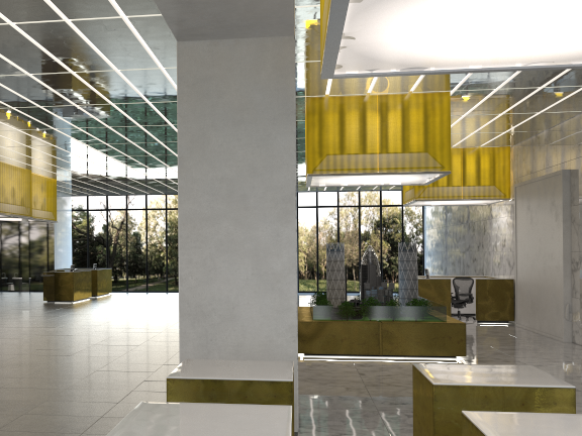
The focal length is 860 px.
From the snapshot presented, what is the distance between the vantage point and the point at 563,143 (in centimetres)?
2514

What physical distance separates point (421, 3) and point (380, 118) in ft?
44.7

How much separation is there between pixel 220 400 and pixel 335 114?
1198cm

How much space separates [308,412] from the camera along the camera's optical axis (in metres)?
13.2

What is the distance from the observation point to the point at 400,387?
16.0m

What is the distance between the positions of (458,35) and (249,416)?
3444 mm

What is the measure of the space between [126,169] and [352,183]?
50.4ft

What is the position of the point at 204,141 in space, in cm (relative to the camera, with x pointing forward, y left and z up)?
(1193, 120, 105)

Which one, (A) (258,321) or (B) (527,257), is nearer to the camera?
(A) (258,321)

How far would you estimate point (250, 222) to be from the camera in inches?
468

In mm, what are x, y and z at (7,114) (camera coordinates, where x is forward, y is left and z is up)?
(20710, 7003, 2603)

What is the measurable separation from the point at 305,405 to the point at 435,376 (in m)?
5.02

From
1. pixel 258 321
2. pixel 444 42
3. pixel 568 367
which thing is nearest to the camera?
pixel 444 42

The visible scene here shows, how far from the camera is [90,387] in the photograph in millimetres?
15092

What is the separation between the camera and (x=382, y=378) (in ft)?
55.5

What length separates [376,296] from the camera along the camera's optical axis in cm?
2221

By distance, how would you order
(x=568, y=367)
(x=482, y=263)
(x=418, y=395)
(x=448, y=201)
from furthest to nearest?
(x=482, y=263) → (x=448, y=201) → (x=568, y=367) → (x=418, y=395)

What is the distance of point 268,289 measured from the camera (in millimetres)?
11839

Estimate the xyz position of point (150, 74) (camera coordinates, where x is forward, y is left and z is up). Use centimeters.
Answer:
(1663, 272, 280)

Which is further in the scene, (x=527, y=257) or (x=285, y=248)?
(x=527, y=257)

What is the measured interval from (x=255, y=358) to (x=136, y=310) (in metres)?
24.3

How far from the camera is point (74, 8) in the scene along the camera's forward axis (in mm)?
11962

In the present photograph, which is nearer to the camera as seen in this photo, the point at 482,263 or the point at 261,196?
the point at 261,196
